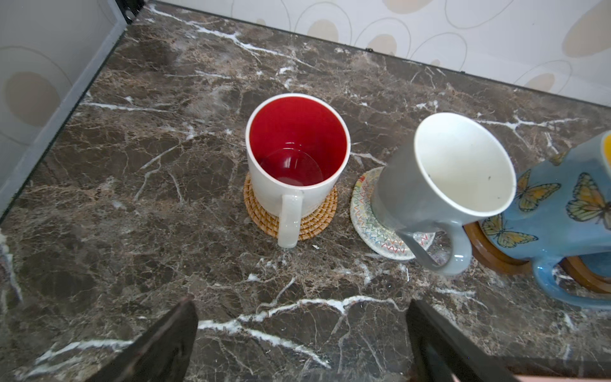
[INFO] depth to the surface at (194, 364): 6.9 in
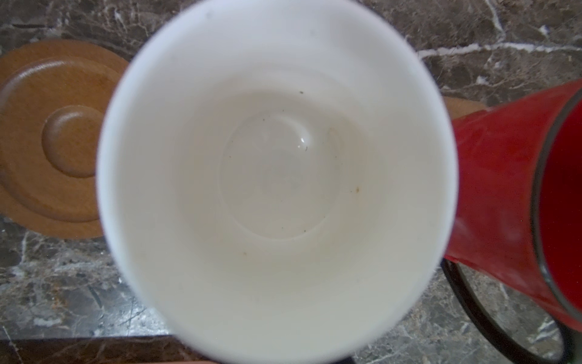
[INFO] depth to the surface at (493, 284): 7.0 in
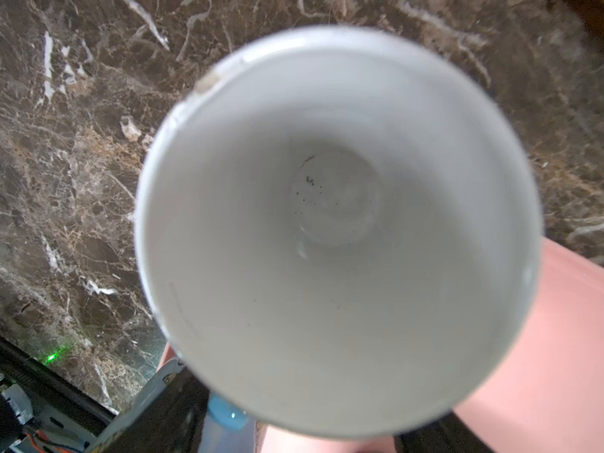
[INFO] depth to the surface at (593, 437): 6.1 in
